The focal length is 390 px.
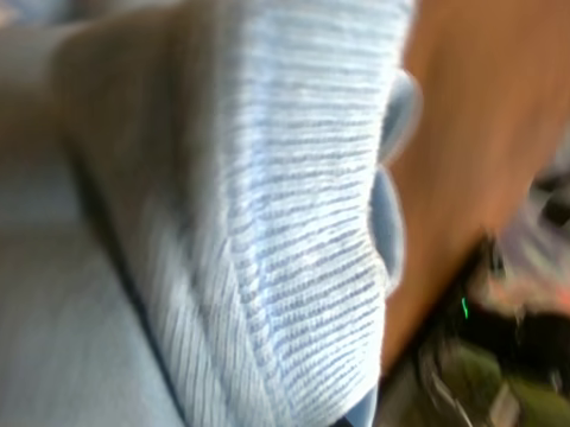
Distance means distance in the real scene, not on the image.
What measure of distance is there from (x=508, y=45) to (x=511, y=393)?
0.43 m

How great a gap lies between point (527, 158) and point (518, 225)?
115mm

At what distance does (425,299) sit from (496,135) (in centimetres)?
25.0

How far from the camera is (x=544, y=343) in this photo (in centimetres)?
45.4

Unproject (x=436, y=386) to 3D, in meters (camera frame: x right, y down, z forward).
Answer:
(0.195, 0.224, 0.515)

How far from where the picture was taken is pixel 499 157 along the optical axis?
1.912ft

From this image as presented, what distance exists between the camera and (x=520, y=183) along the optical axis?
0.69m

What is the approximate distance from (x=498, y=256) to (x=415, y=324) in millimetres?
227

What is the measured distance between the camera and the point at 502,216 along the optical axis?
2.156 feet

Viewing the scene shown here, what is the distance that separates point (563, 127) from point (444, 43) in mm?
551

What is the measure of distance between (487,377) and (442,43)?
1.284 ft

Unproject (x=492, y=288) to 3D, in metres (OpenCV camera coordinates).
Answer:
(0.303, 0.111, 0.591)

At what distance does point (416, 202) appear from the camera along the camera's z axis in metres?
0.43

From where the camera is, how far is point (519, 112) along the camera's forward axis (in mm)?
598

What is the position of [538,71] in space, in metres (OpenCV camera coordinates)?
(0.383, -0.216, 0.615)

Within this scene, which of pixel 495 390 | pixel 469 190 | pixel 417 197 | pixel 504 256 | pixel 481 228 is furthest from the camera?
pixel 504 256

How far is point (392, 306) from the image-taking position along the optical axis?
44.7 cm

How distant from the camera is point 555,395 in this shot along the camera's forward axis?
438 millimetres

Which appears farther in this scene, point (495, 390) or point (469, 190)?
point (469, 190)

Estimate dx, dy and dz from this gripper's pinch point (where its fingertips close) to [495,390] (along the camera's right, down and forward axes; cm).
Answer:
(26.2, 18.0, 38.8)

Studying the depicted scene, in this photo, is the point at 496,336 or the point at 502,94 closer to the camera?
the point at 496,336

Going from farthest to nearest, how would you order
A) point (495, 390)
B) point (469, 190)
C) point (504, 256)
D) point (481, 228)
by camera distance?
point (504, 256), point (481, 228), point (469, 190), point (495, 390)

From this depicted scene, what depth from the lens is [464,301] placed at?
1.817 feet

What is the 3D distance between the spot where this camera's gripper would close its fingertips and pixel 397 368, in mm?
460

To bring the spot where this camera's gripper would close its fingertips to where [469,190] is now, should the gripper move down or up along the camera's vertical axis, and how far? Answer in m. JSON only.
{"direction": "up", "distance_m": 0.065}
